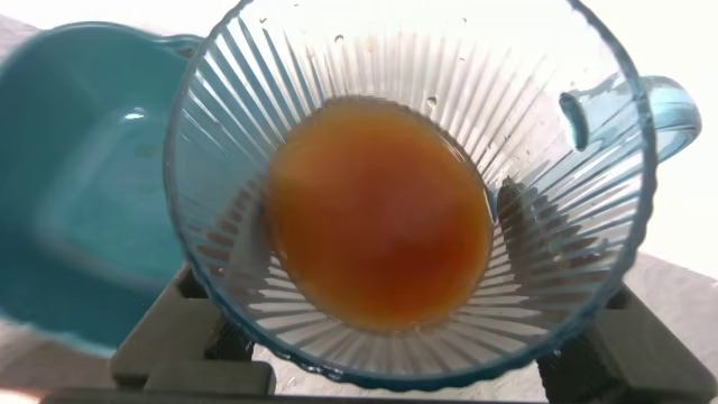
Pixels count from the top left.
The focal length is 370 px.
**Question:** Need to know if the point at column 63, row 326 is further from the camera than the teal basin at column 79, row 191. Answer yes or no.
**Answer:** No.

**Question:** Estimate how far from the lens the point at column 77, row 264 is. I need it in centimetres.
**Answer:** 29.1 cm.

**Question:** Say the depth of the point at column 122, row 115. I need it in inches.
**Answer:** 12.9 in.

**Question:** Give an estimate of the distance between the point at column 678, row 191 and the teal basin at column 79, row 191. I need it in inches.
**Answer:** 22.8 in.

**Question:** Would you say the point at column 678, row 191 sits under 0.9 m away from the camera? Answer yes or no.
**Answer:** Yes.

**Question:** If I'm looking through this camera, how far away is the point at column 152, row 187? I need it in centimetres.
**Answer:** 32.6 cm.

